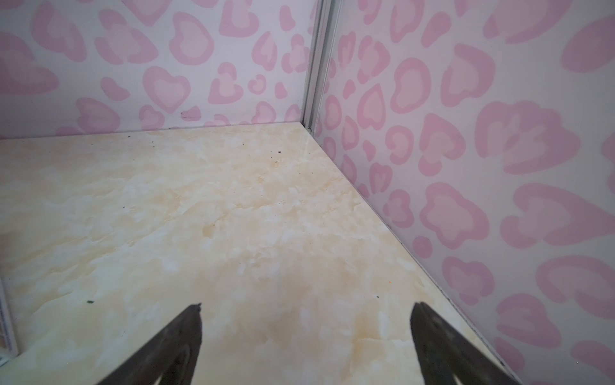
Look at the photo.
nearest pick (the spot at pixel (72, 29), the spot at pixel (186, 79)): The spot at pixel (72, 29)
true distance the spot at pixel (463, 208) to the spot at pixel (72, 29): 0.588 metres
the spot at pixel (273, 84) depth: 0.476 metres
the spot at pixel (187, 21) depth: 0.352 metres
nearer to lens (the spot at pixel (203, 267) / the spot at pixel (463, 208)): The spot at pixel (203, 267)
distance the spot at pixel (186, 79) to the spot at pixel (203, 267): 0.337 metres
